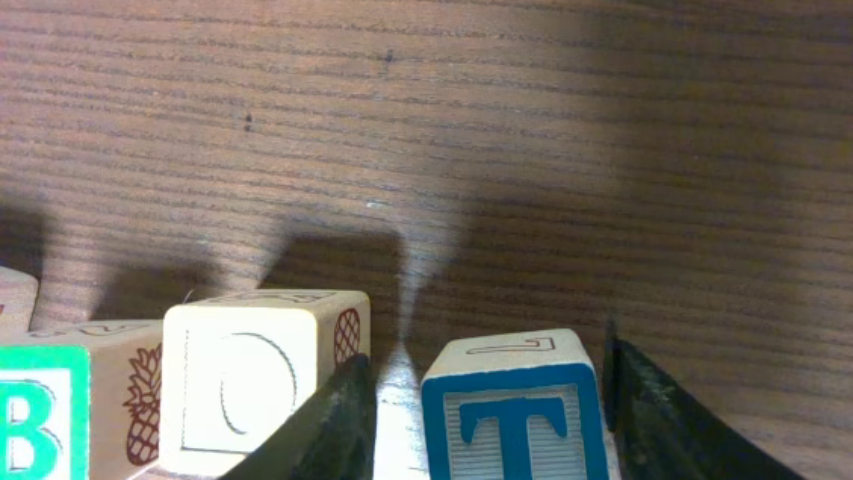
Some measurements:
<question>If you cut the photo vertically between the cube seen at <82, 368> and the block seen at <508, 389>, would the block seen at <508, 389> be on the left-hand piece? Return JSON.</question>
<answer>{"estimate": "no"}</answer>
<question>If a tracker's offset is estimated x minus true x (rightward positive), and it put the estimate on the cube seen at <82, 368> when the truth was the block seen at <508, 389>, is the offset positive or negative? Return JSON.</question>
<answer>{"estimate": "negative"}</answer>
